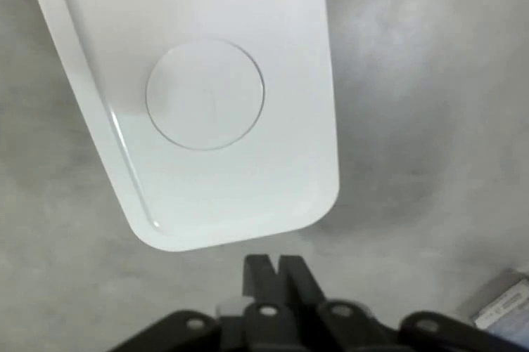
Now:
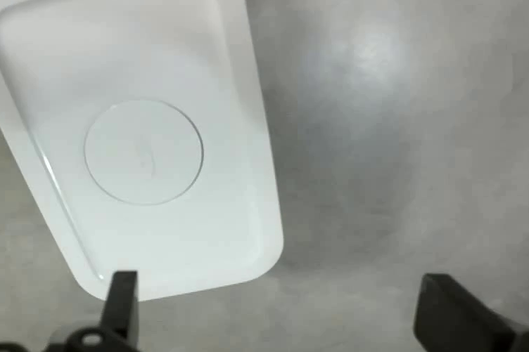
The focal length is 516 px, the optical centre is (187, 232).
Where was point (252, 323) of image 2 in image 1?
hidden
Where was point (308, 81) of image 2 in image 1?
[351, 37]
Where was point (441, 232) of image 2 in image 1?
[479, 193]
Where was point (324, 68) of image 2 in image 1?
[368, 23]
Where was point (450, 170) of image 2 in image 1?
[491, 129]
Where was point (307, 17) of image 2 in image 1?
out of view
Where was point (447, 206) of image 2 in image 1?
[486, 167]
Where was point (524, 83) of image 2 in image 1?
out of view
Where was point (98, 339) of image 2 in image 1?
on the gripper
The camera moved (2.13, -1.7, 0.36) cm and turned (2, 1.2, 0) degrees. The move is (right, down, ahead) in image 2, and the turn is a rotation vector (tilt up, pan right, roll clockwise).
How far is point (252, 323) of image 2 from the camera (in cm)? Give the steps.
Same point in image 1: hidden, so can't triangulate
Depth ≈ 50.6 cm
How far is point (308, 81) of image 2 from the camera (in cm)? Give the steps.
Same point in image 1: (351, 37)
Lens distortion: small
Corrected for the turn = (351, 37) rotated by (-2, -1.2, 0) degrees = (337, 58)
Disparity in x = 337 - 308 = 29 px
Pixels from centre = 337 - 187 = 150 px
Depth = (focal length · move right - pixels from centre · move ahead) / disparity = (516 · 2.13 - 150 · 0.36) / 29 = (1099.08 - 54) / 29 = 1045.08 / 29 = 36.0 cm
